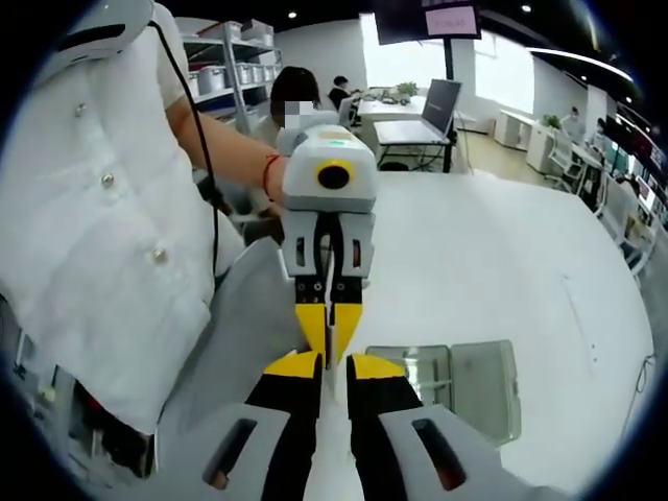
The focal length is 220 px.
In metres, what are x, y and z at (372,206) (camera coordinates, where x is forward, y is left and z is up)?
(0.182, -0.032, 0.042)

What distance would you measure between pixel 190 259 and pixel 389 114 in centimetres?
215.6

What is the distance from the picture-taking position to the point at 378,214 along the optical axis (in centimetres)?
55.0

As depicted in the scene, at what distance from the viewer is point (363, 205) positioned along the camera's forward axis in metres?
0.18

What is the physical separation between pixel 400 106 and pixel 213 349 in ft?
8.73

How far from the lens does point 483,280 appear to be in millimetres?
365

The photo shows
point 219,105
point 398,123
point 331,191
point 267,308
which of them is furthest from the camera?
point 219,105

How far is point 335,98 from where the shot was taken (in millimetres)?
2691

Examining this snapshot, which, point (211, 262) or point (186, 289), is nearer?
point (186, 289)

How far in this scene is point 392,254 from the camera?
17.63 inches

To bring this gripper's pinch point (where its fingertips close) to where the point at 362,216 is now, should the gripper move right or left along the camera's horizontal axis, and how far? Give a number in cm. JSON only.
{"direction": "right", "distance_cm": 2.0}

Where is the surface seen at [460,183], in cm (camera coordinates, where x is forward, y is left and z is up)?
(63.2, -42.7, 24.5)

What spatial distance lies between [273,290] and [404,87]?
322.2 centimetres

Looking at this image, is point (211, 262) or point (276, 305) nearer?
point (211, 262)

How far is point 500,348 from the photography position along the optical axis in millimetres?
244

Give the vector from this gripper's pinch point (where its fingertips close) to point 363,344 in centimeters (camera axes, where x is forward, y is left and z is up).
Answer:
(19.6, -4.1, -7.7)

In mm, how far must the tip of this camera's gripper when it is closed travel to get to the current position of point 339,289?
53

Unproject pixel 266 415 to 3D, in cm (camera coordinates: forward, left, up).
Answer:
(5.2, 2.1, -4.9)

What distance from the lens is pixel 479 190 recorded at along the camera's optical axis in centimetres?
59.2

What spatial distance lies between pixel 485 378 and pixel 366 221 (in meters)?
0.28

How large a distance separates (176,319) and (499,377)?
0.40m

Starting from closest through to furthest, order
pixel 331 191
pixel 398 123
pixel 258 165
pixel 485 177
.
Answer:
1. pixel 331 191
2. pixel 258 165
3. pixel 485 177
4. pixel 398 123

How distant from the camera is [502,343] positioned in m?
0.24

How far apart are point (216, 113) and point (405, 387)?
9.078ft

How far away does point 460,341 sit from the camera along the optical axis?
0.963ft

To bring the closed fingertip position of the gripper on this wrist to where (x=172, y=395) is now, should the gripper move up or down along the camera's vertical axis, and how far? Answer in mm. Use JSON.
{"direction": "down", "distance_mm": 86}

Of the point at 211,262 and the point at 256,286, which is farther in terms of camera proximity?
the point at 256,286
